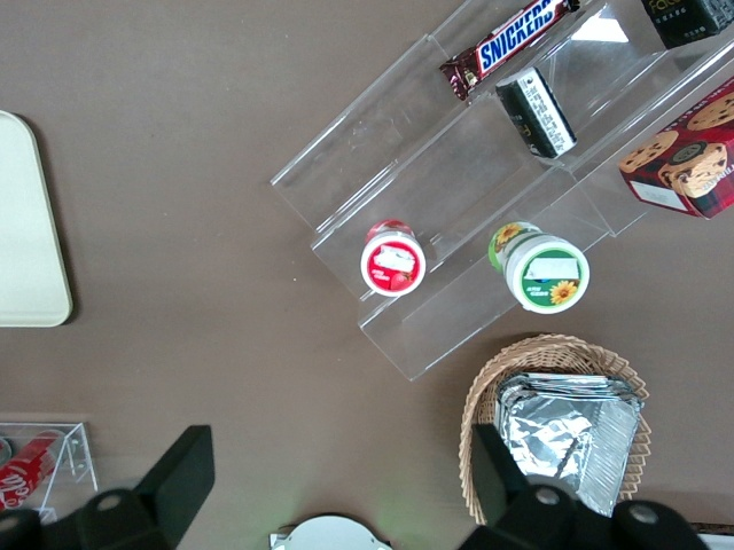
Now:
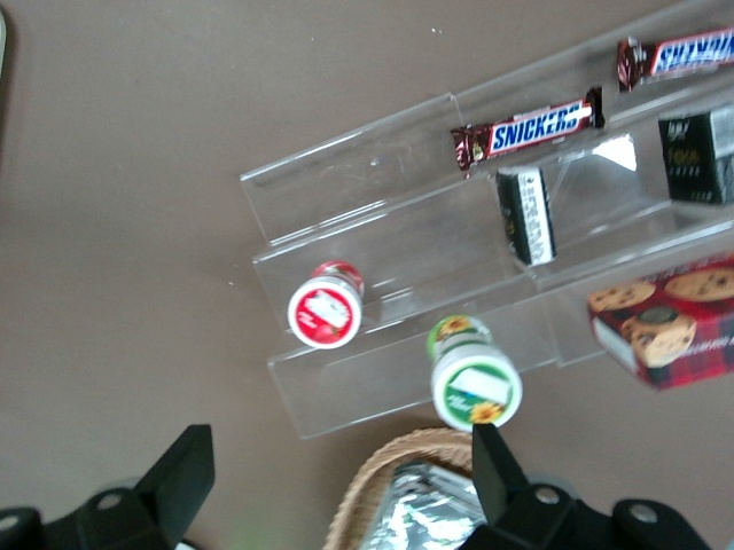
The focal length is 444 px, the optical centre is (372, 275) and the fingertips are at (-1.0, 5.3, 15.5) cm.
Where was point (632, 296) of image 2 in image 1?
[659, 146]
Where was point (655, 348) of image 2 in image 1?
[695, 180]
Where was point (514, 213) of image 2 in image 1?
[525, 116]
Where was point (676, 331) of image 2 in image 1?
[709, 159]
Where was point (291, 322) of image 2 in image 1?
[368, 282]
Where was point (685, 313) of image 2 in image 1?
[712, 141]
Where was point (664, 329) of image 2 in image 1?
[698, 161]
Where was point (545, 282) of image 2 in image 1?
[574, 166]
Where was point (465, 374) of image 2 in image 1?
[534, 264]
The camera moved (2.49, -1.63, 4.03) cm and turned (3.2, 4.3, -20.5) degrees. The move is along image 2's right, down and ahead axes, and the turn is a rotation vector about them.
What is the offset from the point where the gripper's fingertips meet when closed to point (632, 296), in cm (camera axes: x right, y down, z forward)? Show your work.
In image 1: (659, 146)
Lens distortion: small, but the point shifts too little to triangulate reliably
Estimated depth ≈ 31.8 cm
Right of the camera ≈ 18.9 cm
Down from the camera ≈ 1.5 cm
From the fingertips = (right, down, depth) − fingertips = (18.9, 1.5, 31.8) − (-1.0, 5.3, 15.5) = (19.9, -3.8, 16.3) cm
Would the fingertips close on that exact spot? no
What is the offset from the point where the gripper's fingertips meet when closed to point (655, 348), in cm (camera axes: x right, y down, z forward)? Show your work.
In image 1: (695, 180)
Lens distortion: small
Corrected for the turn = (695, 180) rotated by (-3.2, -4.3, 20.5) degrees = (654, 316)
Shift in y = 316 − 348 = -32 px
Pixels from centre = 316 − 275 = 41 px
Depth = (focal length × move down − pixels from centre × move ahead) ÷ shift = (444 × (-1.63) − 41 × 4.03) ÷ (-32) = (-723.72 − 165.23) ÷ (-32) = -888.95 ÷ (-32) = 27.8 cm
Right of the camera ≈ 18.0 cm
Down from the camera ≈ 4.7 cm
From the fingertips = (right, down, depth) − fingertips = (18.0, 4.7, 27.8) − (-1.0, 5.3, 15.5) = (19.0, -0.6, 12.3) cm
Would the fingertips close on that exact spot? no
